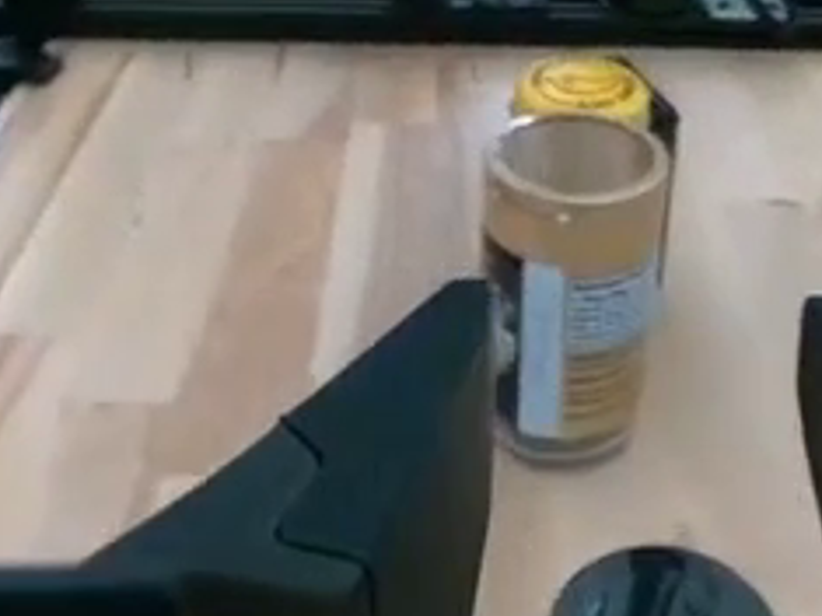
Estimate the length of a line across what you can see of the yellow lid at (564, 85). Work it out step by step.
Actual size ≈ 4.7 cm
Edges: (517, 81), (650, 93)
Size in the image = √((650 - 517)² + (93 - 81)²) = 134 px
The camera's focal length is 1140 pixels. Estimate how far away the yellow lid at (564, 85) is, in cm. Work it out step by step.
Depth = focal length · actual size / size in the image = 1140 · 4.7 / 134 = 40.0 cm
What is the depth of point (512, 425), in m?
0.384
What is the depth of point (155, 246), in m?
0.495
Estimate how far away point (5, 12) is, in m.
0.656
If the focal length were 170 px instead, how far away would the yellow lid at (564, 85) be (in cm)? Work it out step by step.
Depth = focal length · actual size / size in the image = 170 · 4.7 / 134 = 6.0 cm
